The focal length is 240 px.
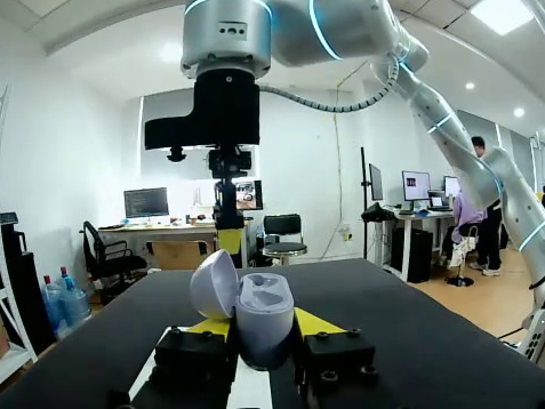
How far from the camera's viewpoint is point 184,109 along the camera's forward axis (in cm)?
282.4

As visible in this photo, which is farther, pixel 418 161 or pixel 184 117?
pixel 418 161

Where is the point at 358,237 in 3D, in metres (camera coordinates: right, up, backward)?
(1.104, -0.407, -2.943)

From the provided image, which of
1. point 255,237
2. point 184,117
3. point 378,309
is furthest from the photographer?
point 255,237

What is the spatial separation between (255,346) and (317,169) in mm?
2921

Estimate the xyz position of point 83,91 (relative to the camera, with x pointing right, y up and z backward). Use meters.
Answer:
(-2.092, 1.321, -1.869)

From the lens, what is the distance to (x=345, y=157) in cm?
293.7

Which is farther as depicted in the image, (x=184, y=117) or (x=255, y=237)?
(x=255, y=237)

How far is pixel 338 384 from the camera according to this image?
0.058m

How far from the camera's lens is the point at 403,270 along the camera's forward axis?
2126mm

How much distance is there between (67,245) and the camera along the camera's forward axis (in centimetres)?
167.1

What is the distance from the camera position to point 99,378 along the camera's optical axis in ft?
0.587

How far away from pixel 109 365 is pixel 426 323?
0.473 meters

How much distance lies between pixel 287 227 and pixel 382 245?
1332 mm

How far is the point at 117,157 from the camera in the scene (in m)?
2.662

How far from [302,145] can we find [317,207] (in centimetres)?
78.1

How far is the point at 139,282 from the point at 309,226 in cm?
248.4

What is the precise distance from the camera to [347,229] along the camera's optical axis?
293.6 cm

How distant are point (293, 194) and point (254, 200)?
0.557 meters

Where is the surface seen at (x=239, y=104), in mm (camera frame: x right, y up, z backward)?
(-30, 94, -211)

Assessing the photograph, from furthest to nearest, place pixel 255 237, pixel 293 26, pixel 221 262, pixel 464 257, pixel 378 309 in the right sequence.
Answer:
1. pixel 255 237
2. pixel 464 257
3. pixel 378 309
4. pixel 293 26
5. pixel 221 262

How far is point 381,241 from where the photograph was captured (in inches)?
103.49

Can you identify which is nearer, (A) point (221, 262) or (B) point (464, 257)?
(A) point (221, 262)
